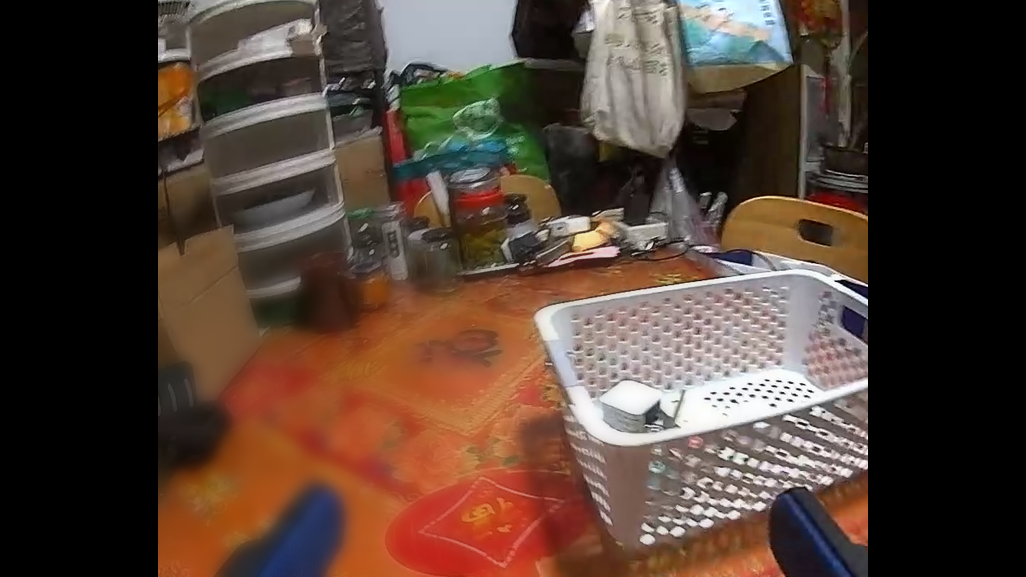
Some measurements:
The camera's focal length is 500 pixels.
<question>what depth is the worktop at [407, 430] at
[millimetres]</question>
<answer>532</answer>
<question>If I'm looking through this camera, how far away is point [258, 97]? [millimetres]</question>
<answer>760</answer>
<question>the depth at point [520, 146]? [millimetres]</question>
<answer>1423</answer>
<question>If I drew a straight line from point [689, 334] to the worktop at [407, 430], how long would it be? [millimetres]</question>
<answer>323</answer>
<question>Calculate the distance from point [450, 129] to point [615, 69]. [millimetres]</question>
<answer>523</answer>
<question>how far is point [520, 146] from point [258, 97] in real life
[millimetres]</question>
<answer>813</answer>
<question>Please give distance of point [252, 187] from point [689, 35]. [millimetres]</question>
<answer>963</answer>
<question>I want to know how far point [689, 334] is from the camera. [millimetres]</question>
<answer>500</answer>
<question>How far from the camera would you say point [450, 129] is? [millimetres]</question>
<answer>1396</answer>
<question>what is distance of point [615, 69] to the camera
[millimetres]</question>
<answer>1081</answer>
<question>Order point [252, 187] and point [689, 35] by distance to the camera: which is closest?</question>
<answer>point [252, 187]</answer>
